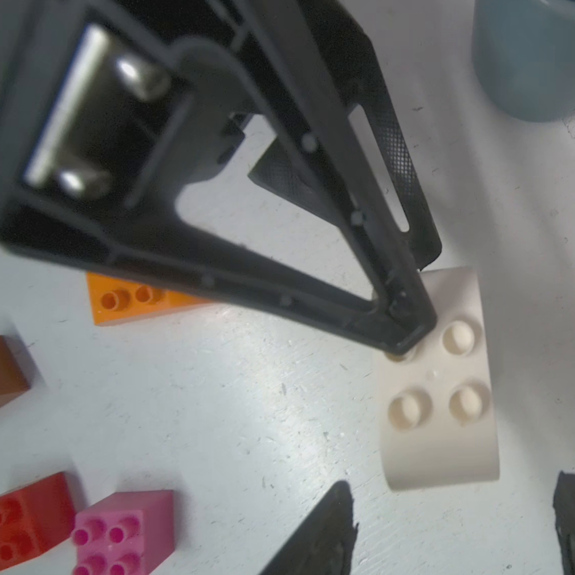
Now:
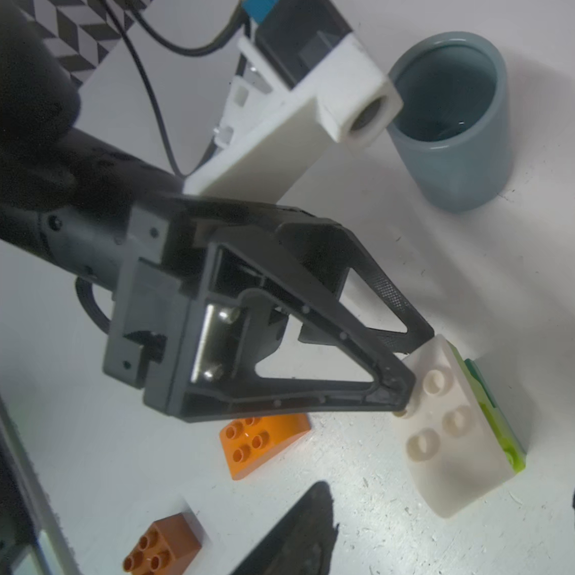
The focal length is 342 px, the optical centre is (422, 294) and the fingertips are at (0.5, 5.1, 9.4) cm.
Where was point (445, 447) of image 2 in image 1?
[437, 422]
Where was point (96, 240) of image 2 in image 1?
out of view
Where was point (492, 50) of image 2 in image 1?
out of view
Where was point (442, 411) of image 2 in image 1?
[453, 380]
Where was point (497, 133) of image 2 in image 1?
out of view
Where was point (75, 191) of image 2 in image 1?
out of view
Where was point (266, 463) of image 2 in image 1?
[151, 320]
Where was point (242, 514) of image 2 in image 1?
[102, 368]
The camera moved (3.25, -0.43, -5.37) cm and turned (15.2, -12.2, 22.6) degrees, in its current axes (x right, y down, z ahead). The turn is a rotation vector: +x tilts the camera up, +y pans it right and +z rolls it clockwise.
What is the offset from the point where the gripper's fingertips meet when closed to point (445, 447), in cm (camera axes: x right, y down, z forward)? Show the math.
Match in image 1: (437, 422)
Lens distortion: small
Without the rotation = (437, 422) rotated by (-15.2, 12.2, -22.6) degrees = (598, 512)
Parallax in x = 598 - 445 = 153 px
Pixels from centre = 598 - 422 = 176 px
Depth = (focal length × move right - pixels from centre × move ahead) / parallax = (342 × 3.25 - 176 × (-5.37)) / 153 = (1111.5 - (-945.12)) / 153 = 2056.62 / 153 = 13.4 cm
Right of the camera ≈ 0.9 cm
Down from the camera ≈ 5.6 cm
Offset = (right, down, depth) - fingertips = (0.9, 5.6, 13.4) - (0.5, 5.1, 9.4) = (0.4, 0.5, 4.0) cm
If I closed now, would that point be between the fingertips? no
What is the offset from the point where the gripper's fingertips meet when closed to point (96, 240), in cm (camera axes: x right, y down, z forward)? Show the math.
Match in image 1: out of view, so can't triangulate
Depth by eye ≈ 13.5 cm
Right of the camera = (x - centre x) × depth / focal length = (96 - 422) × 13.5 / 342 = -12.9 cm
Down from the camera = (y - centre y) × depth / focal length = (240 - 294) × 13.5 / 342 = -2.1 cm
Offset = (right, down, depth) - fingertips = (-12.9, -2.1, 13.5) - (0.5, 5.1, 9.4) = (-13.4, -7.2, 4.1) cm
If I closed now, would that point be between the fingertips? no
